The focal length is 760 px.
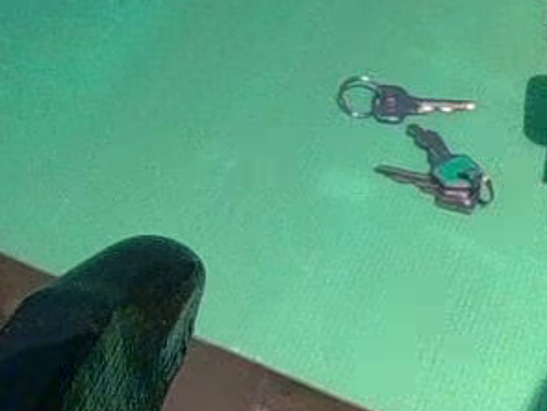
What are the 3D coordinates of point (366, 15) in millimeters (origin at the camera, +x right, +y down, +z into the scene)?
(52, -105, 417)

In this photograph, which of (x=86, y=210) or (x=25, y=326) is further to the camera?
(x=86, y=210)

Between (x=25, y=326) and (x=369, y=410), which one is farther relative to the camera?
(x=369, y=410)

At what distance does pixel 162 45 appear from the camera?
1.357 feet

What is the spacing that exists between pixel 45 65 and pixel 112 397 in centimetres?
36.0

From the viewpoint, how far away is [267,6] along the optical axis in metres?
0.427

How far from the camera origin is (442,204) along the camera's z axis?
0.338 metres

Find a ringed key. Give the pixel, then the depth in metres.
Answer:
(394,104), 0.376 metres

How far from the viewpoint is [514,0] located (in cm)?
41.7

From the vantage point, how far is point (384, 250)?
1.075ft

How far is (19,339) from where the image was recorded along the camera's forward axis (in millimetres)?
75

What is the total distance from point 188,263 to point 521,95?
12.29 inches

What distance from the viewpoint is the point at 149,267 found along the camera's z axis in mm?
93

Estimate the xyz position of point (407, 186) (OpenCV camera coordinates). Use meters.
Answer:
(0.063, -0.008, 0.348)

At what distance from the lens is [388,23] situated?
1.352ft

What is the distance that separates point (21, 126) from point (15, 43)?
63mm

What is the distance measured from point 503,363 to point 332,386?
0.228 ft
